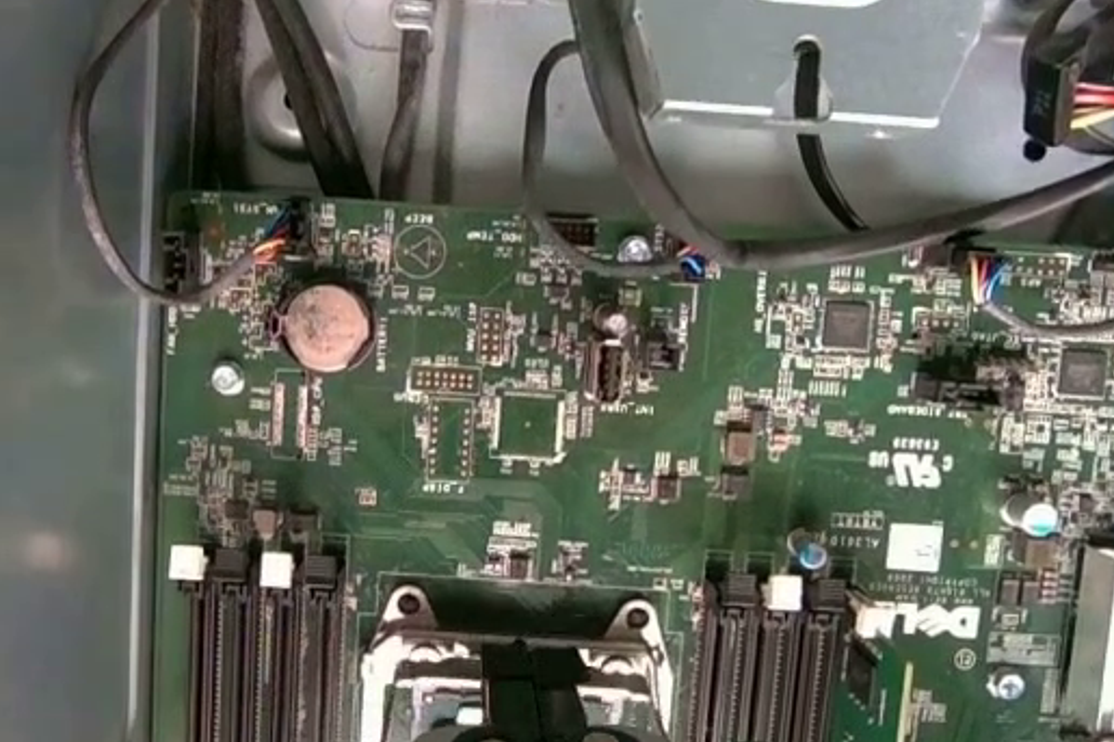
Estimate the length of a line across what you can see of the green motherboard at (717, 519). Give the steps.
True size ≈ 23.0 cm
Endpoints: (160, 504), (1101, 530)
Apparent size = √((1101 - 160)² + (530 - 504)²) = 941 px
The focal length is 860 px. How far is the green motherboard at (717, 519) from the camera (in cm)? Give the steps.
Distance = focal length × true size / apparent size = 860 × 23.0 / 941 = 21.0 cm
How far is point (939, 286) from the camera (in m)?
0.20
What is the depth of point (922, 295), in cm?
20.2
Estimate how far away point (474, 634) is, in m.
0.20
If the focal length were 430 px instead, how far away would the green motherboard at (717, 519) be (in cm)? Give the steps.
Distance = focal length × true size / apparent size = 430 × 23.0 / 941 = 10.5 cm
